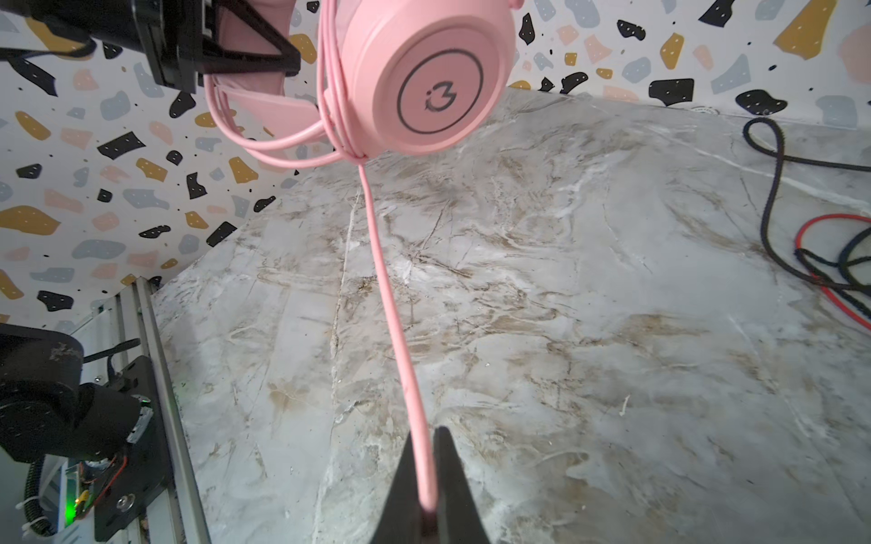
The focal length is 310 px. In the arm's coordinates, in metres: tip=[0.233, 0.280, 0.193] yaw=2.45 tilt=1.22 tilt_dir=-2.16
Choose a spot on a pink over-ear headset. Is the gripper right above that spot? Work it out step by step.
Pink over-ear headset: pixel (415, 63)
Where the gripper would land: (493, 513)
Gap right in the picture ≈ 0.010 m (as if seen from straight overhead; perspective puts the point's pixel left of the landing spot)
Gap up in the picture ≈ 0.149 m
Picture right, in the arm's axes = (cos(yaw), sin(yaw)) = (cos(2.45), sin(2.45)) = (-0.770, 0.638)
Picture up, in the arm's axes = (-sin(yaw), cos(yaw)) = (-0.638, -0.770)
Move = gap right × picture right + gap up × picture up = 0.010 × (-0.770, 0.638) + 0.149 × (-0.638, -0.770) = (-0.103, -0.108) m
Goal = tip + move = (0.233, 0.280) + (-0.103, -0.108) = (0.130, 0.172) m
Distance to move = √((-0.103)² + (-0.108)²) = 0.149 m
Lined up (within 0.02 m)? 0.149 ≥ 0.02, so no
